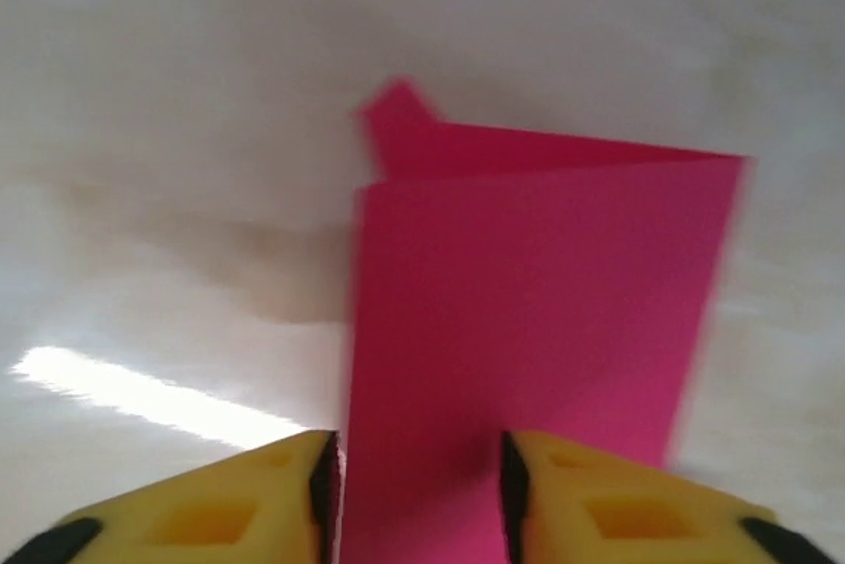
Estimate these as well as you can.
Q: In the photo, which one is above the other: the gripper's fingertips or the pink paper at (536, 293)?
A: The pink paper at (536, 293)
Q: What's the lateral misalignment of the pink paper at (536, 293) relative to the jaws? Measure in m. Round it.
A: Right by 0.02 m
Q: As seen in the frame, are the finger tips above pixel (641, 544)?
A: Yes
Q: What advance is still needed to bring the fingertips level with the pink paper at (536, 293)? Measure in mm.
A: 17 mm
